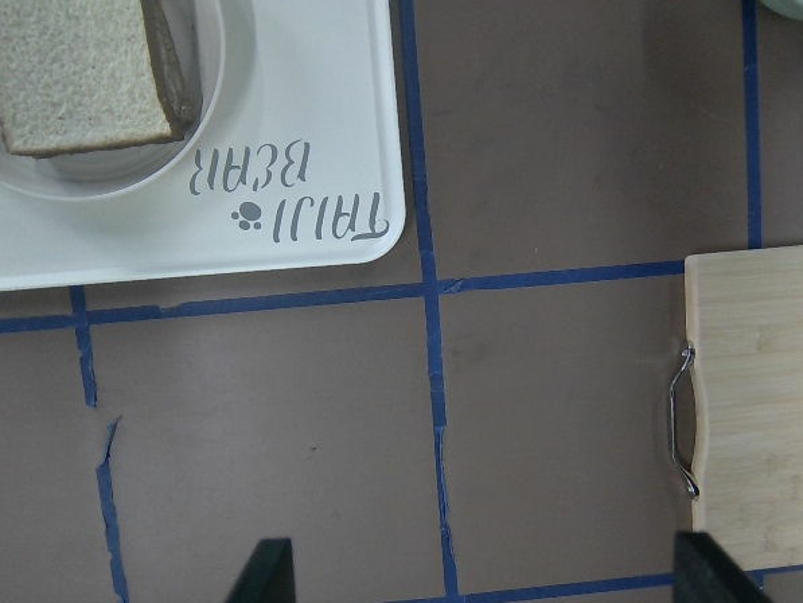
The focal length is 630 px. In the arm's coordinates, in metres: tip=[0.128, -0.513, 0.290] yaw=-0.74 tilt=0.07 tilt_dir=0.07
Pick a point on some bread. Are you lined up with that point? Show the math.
Bread: pixel (90, 74)
Going straight down, the gripper lands at: (432, 378)
Error right in the image ≈ -0.205 m
Error up in the image ≈ 0.201 m
Image right, in the arm's axes = (cos(yaw), sin(yaw)) = (cos(-0.74), sin(-0.74)) = (0.738, -0.674)
Image up, in the arm's axes = (-sin(yaw), cos(yaw)) = (0.674, 0.738)
Move = error right × image right + error up × image up = -0.205 × (0.738, -0.674) + 0.201 × (0.674, 0.738) = (-0.016, 0.287) m
Goal = tip + move = (0.128, -0.513) + (-0.016, 0.287) = (0.112, -0.226) m
Distance to move = √((-0.016)² + 0.287²) = 0.287 m
Lined up (within 0.02 m)? 0.287 ≥ 0.02, so no
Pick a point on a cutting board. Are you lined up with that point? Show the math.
Cutting board: pixel (772, 312)
Going straight down, the gripper lands at: (432, 378)
Error right in the image ≈ 0.243 m
Error up in the image ≈ 0.042 m
Image right, in the arm's axes = (cos(yaw), sin(yaw)) = (cos(-0.74), sin(-0.74)) = (0.738, -0.674)
Image up, in the arm's axes = (-sin(yaw), cos(yaw)) = (0.674, 0.738)
Move = error right × image right + error up × image up = 0.243 × (0.738, -0.674) + 0.042 × (0.674, 0.738) = (0.208, -0.133) m
Goal = tip + move = (0.128, -0.513) + (0.208, -0.133) = (0.336, -0.646) m
Distance to move = √(0.208² + (-0.133)²) = 0.247 m
Lined up (within 0.02 m)? 0.247 ≥ 0.02, so no
